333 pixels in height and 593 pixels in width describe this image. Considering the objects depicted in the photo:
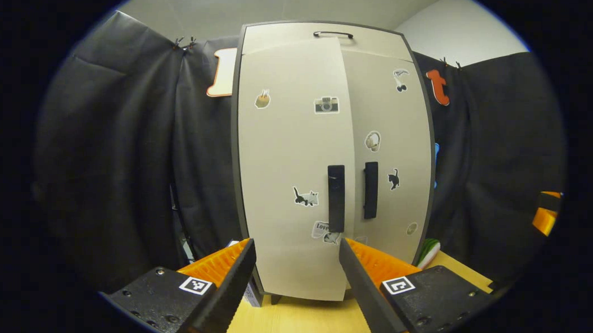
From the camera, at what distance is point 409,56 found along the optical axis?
1.201 ft

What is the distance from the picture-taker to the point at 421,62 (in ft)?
2.222

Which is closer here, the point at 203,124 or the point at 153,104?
the point at 153,104

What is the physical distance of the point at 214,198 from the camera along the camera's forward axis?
729 mm

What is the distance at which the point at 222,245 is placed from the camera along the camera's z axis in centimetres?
75.0

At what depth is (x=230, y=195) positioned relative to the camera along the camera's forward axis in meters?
0.741

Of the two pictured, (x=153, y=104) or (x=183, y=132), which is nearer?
(x=153, y=104)

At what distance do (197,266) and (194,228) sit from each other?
30.42 inches

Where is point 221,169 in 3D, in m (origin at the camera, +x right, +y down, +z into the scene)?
(-0.324, 0.015, 0.725)

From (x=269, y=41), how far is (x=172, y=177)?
706mm

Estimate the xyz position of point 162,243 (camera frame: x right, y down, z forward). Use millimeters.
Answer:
(-535, 355, 504)

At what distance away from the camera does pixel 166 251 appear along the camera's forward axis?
511mm

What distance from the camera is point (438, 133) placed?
27.92 inches

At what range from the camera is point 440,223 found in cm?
73.8

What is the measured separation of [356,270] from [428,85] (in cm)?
104.8

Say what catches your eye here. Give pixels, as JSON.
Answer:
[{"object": "cabinet", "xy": [333, 160]}]

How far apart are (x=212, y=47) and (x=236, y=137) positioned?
0.769 m
